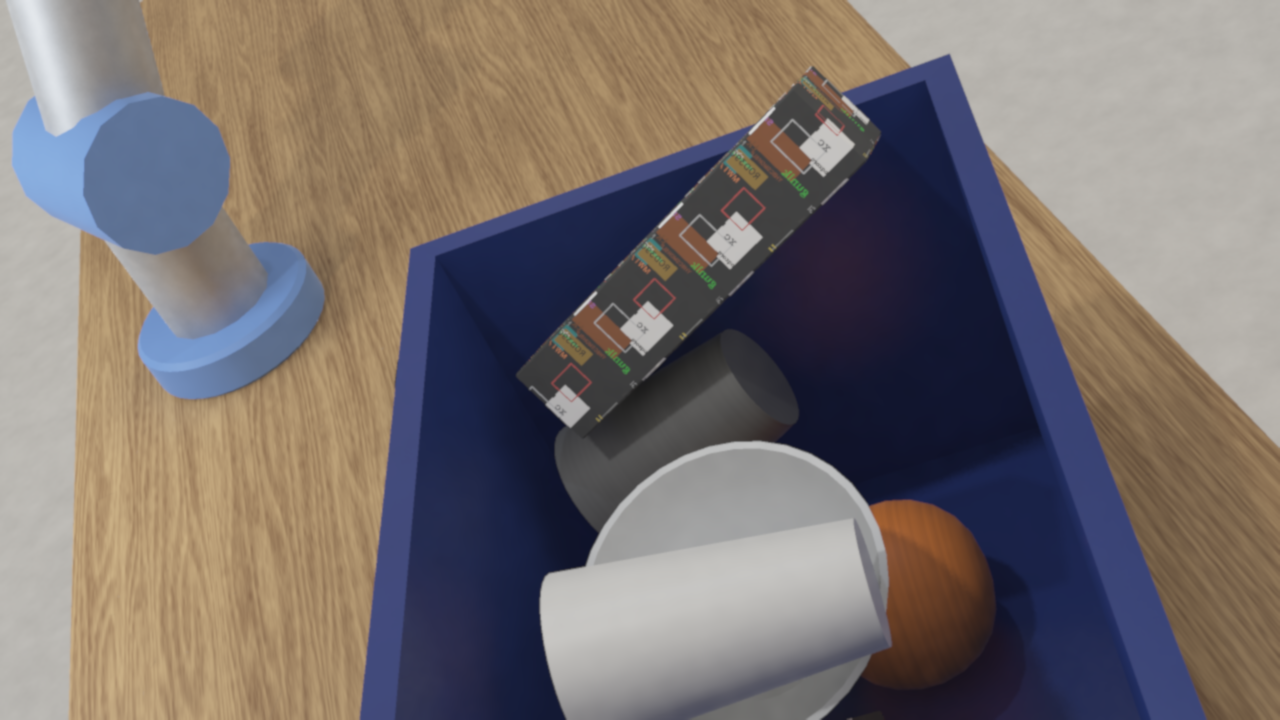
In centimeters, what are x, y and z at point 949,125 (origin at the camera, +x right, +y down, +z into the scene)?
(12.7, -9.6, 68.5)

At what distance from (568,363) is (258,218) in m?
0.684

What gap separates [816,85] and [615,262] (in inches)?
5.41

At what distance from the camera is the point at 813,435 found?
84.3cm

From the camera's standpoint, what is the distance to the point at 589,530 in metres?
0.864

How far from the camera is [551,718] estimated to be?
711 millimetres

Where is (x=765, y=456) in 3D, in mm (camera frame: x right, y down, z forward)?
(50, 39, 668)

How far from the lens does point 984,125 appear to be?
2458 mm

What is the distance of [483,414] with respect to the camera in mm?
756

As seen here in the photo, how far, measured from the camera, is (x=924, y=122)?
730mm

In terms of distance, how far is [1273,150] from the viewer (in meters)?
2.176

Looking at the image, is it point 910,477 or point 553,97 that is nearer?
point 910,477

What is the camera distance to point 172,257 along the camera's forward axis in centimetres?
112.3

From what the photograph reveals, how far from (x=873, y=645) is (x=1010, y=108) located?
1.994 meters

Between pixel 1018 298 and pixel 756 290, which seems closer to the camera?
pixel 1018 298

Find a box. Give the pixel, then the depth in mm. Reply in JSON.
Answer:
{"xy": [702, 251], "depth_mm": 690}

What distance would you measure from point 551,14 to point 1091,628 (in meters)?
0.828

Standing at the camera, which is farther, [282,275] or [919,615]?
[282,275]
